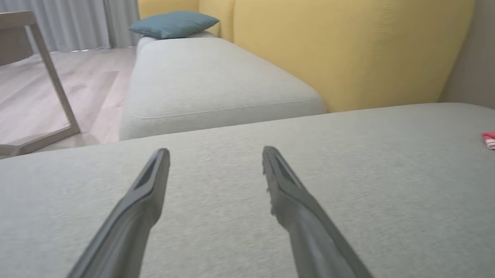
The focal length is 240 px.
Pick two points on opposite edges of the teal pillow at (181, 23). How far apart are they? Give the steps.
Actual size ~ 63.5 cm
Opposite edges: (130, 27), (218, 21)
Size in the image = sqrt((218 - 130)**2 + (27 - 21)**2) = 88 px
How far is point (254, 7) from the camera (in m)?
1.16
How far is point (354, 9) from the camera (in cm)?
56.7
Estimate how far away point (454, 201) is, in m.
0.24
